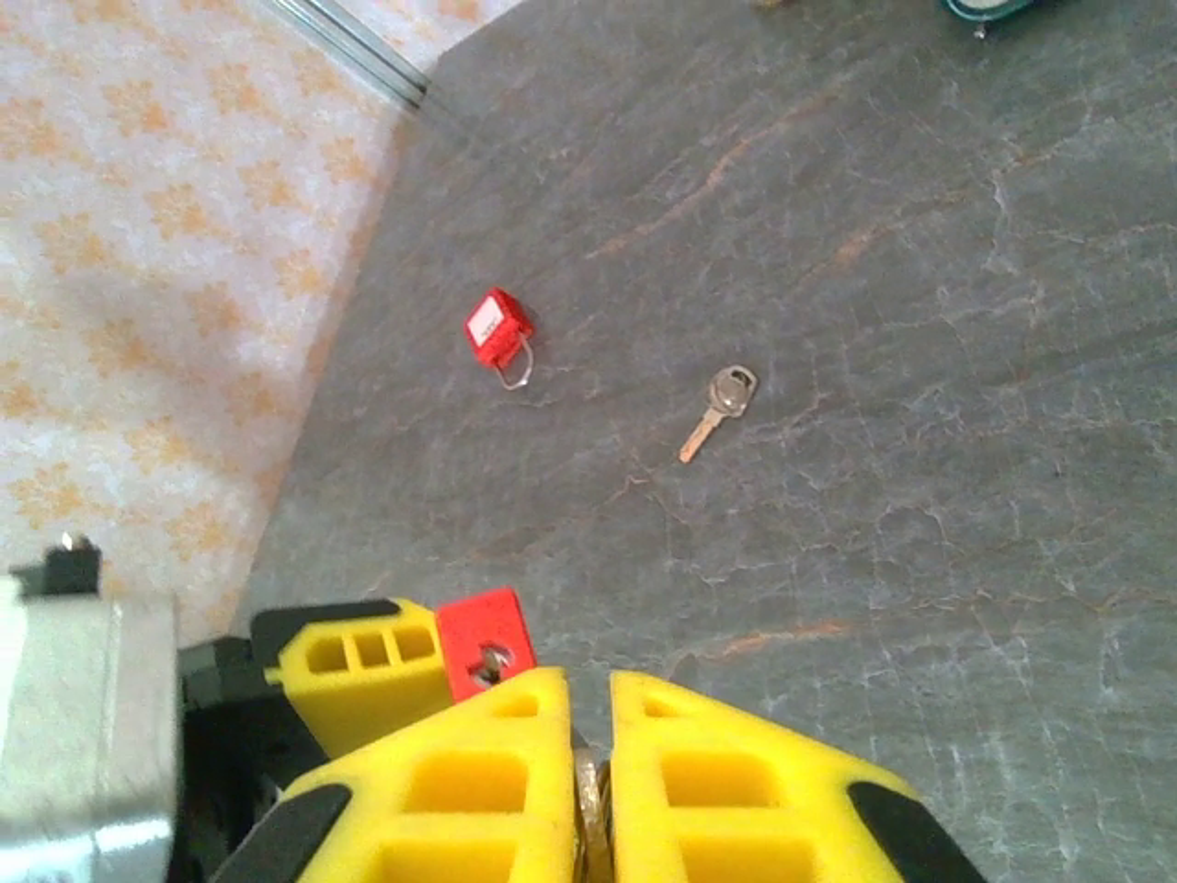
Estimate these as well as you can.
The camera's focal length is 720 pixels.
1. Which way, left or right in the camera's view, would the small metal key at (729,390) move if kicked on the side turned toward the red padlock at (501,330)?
right
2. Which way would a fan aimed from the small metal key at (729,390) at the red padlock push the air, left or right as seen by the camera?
left
